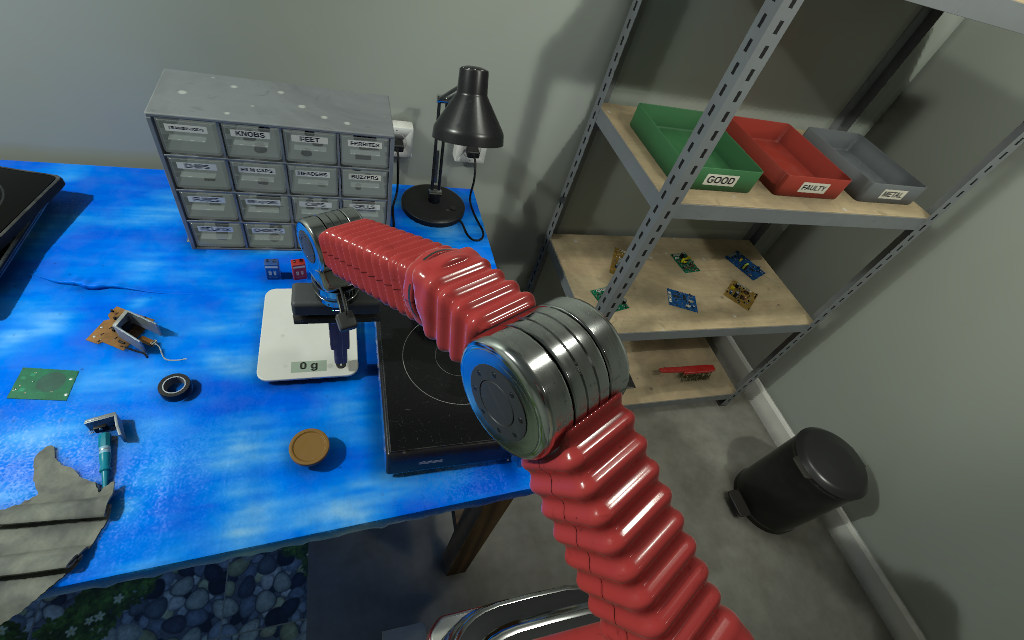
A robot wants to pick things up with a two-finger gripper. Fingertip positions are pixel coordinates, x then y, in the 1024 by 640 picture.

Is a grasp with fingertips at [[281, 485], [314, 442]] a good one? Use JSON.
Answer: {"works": false, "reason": "finger_hits_object"}

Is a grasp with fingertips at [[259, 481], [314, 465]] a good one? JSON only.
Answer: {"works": false, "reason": "finger_hits_object"}

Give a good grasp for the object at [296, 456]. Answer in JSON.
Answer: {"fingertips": [[284, 459], [336, 445]]}

